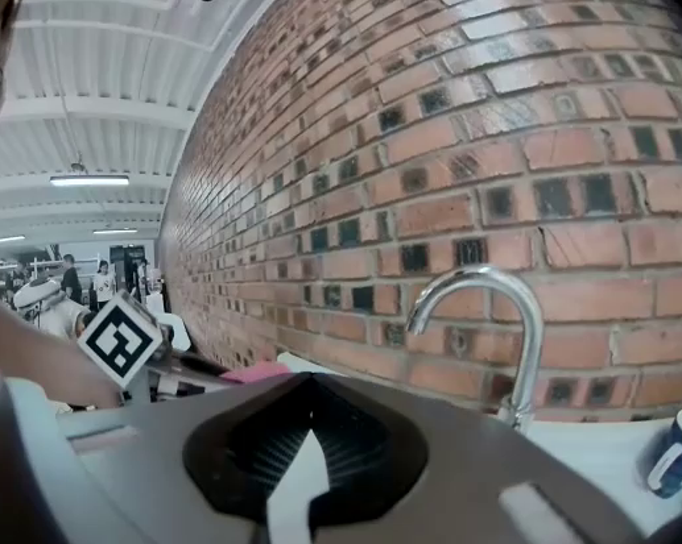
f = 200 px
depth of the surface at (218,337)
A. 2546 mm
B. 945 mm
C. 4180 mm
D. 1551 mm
B.
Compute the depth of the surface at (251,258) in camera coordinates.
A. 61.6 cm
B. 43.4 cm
A.
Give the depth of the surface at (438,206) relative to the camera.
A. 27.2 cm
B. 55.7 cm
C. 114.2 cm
A.
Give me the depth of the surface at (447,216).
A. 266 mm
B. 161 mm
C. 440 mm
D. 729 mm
A.
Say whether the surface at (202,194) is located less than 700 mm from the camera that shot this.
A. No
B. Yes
A.
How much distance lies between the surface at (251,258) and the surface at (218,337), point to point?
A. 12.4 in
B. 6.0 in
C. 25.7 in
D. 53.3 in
C.
